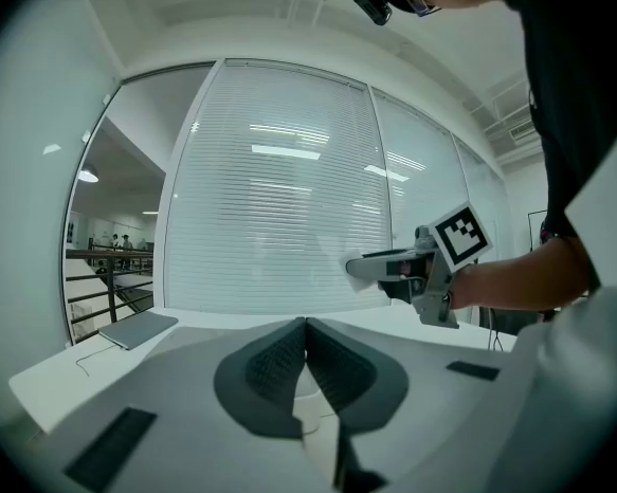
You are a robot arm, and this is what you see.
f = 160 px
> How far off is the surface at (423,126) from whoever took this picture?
The surface at (423,126) sits about 0.987m away.
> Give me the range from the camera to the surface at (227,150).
The depth is 0.609m.
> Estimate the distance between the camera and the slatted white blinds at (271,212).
The camera is 0.650m from the slatted white blinds at (271,212).
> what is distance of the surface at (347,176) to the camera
Maybe 0.748m.
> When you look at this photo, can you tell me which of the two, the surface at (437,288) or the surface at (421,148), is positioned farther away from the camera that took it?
I'd go with the surface at (421,148).
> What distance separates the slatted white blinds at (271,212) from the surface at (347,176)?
roughly 0.422m
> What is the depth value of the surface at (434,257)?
0.177m, roughly.
